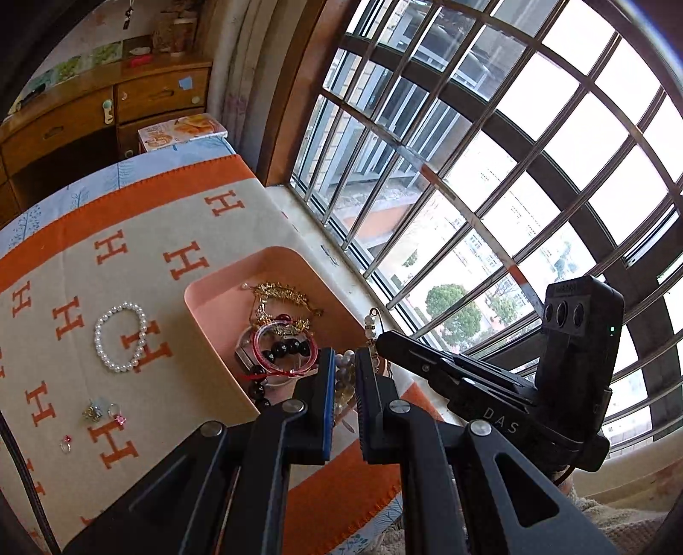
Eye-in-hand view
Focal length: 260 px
Order the spot at pixel x=199, y=128 and the spot at pixel x=240, y=269 by distance to the camera: which is closest?
Comparing how far the spot at pixel x=199, y=128 and the spot at pixel x=240, y=269 are from the camera, the nearer is the spot at pixel x=240, y=269.

For my depth test, please say which of the spot at pixel x=224, y=109 and the spot at pixel x=510, y=108 is the farther object.
For the spot at pixel x=224, y=109 versus the spot at pixel x=510, y=108, the deeper object is the spot at pixel x=224, y=109.

If you measured from the camera, would the spot at pixel x=474, y=369 or the spot at pixel x=561, y=220 be closer?
Comparing the spot at pixel x=474, y=369 and the spot at pixel x=561, y=220, the smaller distance from the camera belongs to the spot at pixel x=474, y=369.

Tell me the distance from the camera to the spot at pixel x=345, y=312.
The depth of the spot at pixel x=345, y=312 is 0.263 m.

Distance from the spot at pixel x=199, y=128 to the spot at pixel x=224, y=109?
The vector from the spot at pixel x=224, y=109 to the spot at pixel x=199, y=128 has a length of 0.254 m.

